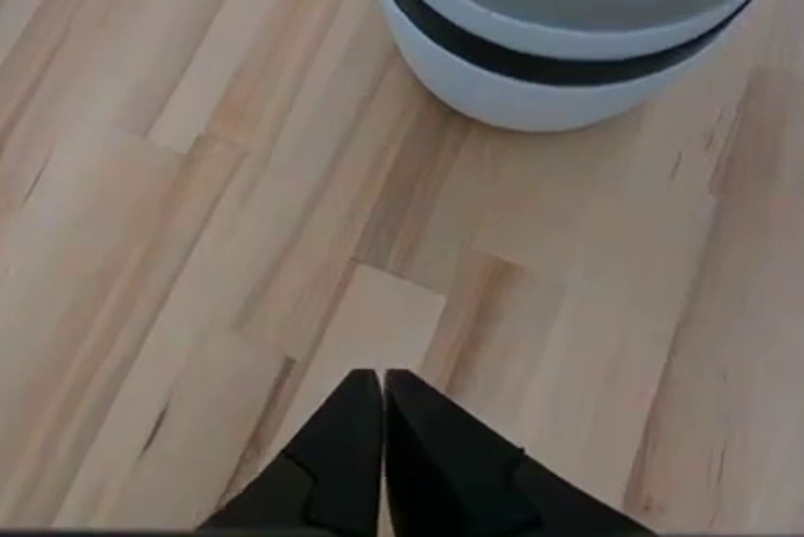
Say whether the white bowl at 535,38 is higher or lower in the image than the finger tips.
In the image, the white bowl at 535,38 appears higher than the finger tips.
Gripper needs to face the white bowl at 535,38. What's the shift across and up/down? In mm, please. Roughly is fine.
Move 59 mm to the right and 59 mm up to align with the white bowl at 535,38.
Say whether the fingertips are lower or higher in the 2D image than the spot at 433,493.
In the 2D image, the fingertips appear higher than the spot at 433,493.
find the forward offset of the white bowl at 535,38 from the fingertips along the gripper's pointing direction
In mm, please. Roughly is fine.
The white bowl at 535,38: 145 mm.
